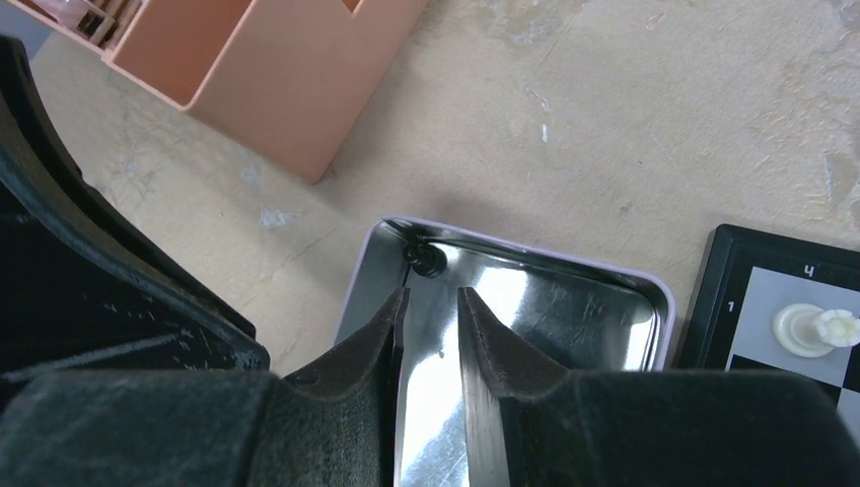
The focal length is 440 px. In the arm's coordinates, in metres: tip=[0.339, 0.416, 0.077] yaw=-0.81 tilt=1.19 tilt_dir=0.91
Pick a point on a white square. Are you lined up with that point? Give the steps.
White square: at (778, 289)
Where the gripper would land if lowered vertically: (481, 316)
Offset right in the image ≈ 0.114 m
Offset up in the image ≈ 0.004 m
Image right, in the arm's axes = (cos(yaw), sin(yaw)) = (cos(-0.81), sin(-0.81)) = (0.689, -0.724)
Image up, in the arm's axes = (-sin(yaw), cos(yaw)) = (0.724, 0.689)
Move = offset right · image right + offset up · image up = 0.114 · (0.689, -0.724) + 0.004 · (0.724, 0.689) = (0.081, -0.080) m
New position = tip + move = (0.339, 0.416) + (0.081, -0.080) = (0.420, 0.336) m
Distance to move = √(0.081² + (-0.080)²) = 0.114 m
Lined up (within 0.02 m)? 0.114 ≥ 0.02, so no
